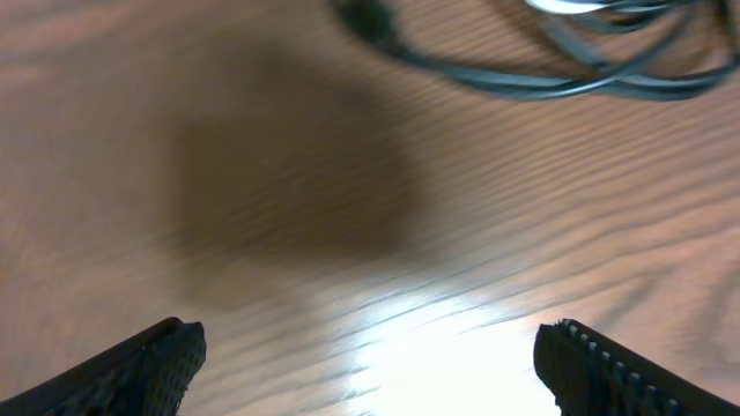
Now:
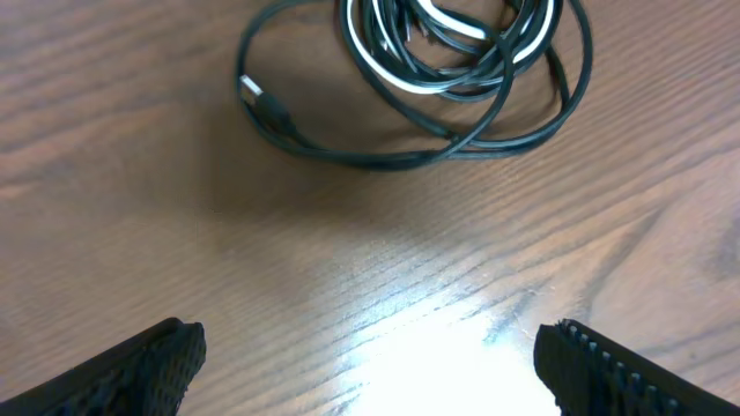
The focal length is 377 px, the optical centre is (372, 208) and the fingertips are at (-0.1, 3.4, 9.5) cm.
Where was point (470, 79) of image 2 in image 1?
[623, 3]
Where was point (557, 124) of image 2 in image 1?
[727, 74]
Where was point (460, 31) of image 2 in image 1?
out of view
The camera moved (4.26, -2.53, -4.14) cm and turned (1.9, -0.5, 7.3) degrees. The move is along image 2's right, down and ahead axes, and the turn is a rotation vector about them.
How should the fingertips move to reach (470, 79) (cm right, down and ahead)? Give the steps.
Match in image 1: (623, 3)
Lens distortion: small
Without the rotation = (623, 3) rotated by (-1.9, 0.5, -7.3) degrees = (596, -12)
Shift in x = 596 - 470 = 126 px
Pixels from centre = 596 - 372 = 224 px
Depth = (focal length · move right - pixels from centre · move ahead) / shift = (377 · 4.26 - 224 · (-4.14)) / 126 = (1606.02 - (-927.36)) / 126 = 2533.38 / 126 = 20.1 cm
Right of the camera = (x - centre x) · depth / focal length = (470 - 372) · 20.1 / 377 = 5.2 cm
Down from the camera = (y - centre y) · depth / focal length = (79 - 208) · 20.1 / 377 = -6.9 cm
Offset = (right, down, depth) - fingertips = (5.2, -6.9, 20.1) - (-0.1, 3.4, 9.5) = (5.3, -10.3, 10.6) cm
Would closing now pinch that exact spot? no
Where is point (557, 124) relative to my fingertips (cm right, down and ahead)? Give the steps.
Match in image 1: (727, 74)
Lens distortion: small
Without the rotation = (727, 74) rotated by (-1.9, 0.5, -7.3) degrees = (709, 43)
Shift in x = 709 - 557 = 152 px
Pixels from centre = 709 - 372 = 337 px
Depth = (focal length · move right - pixels from centre · move ahead) / shift = (377 · 4.26 - 337 · (-4.14)) / 152 = (1606.02 - (-1395.18)) / 152 = 3001.2 / 152 = 19.7 cm
Right of the camera = (x - centre x) · depth / focal length = (557 - 372) · 19.7 / 377 = 9.7 cm
Down from the camera = (y - centre y) · depth / focal length = (124 - 208) · 19.7 / 377 = -4.4 cm
Offset = (right, down, depth) - fingertips = (9.7, -4.4, 19.7) - (-0.1, 3.4, 9.5) = (9.8, -7.8, 10.2) cm
Would closing now pinch that exact spot? no
